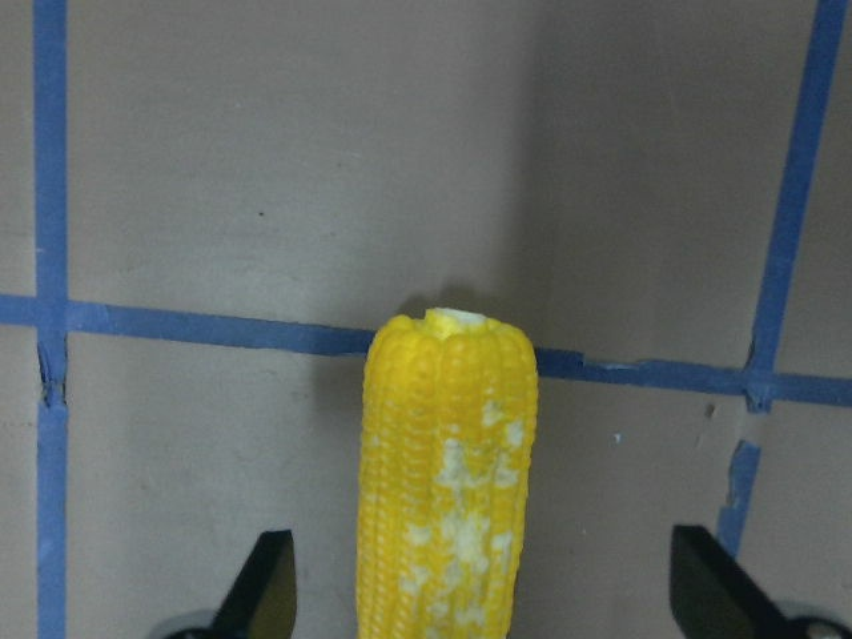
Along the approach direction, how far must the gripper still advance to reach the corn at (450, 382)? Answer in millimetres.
6 millimetres.
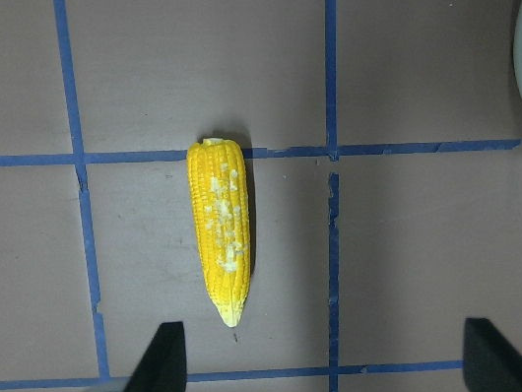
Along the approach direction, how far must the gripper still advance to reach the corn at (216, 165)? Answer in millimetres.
230 millimetres.
